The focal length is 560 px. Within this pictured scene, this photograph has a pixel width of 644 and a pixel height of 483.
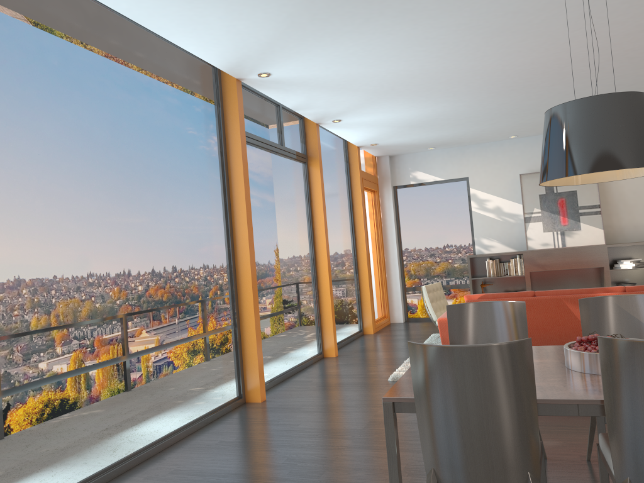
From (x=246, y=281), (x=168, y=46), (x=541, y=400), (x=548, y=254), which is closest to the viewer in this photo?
(x=541, y=400)

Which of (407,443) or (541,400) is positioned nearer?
(541,400)

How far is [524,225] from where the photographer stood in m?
9.80

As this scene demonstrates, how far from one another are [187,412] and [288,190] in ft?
10.5

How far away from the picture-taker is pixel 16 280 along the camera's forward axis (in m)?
3.13

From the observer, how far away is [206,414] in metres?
4.78

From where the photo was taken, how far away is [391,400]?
239 cm

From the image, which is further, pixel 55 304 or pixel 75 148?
pixel 75 148

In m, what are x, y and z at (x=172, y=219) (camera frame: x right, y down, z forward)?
(-1.23, -0.14, 4.58)

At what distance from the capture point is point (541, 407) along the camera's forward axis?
7.22 ft

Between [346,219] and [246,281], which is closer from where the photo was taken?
[246,281]

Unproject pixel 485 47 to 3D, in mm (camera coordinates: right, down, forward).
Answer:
(1511, -1751, 5162)

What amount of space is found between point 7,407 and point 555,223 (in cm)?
855

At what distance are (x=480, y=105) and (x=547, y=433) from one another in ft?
15.3

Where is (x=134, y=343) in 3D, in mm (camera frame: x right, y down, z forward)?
(-1350, 766, 4011)

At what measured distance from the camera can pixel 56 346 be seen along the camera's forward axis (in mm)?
3360

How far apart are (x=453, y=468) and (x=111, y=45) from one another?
3612 mm

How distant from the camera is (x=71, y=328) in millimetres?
3477

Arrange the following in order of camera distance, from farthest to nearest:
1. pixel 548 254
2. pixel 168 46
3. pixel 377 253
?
1. pixel 377 253
2. pixel 548 254
3. pixel 168 46

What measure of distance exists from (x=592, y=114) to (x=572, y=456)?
2.12 meters

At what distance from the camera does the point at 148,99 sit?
14.5 feet

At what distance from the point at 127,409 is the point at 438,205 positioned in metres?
7.61

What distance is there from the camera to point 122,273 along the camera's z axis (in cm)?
397
